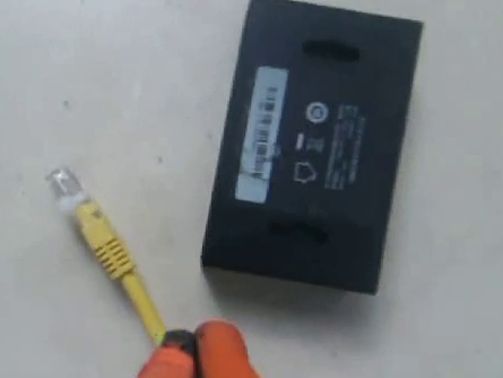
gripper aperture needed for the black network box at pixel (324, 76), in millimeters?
52 mm
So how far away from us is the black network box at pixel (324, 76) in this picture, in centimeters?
16.8 cm
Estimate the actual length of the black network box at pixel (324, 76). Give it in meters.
0.082 m
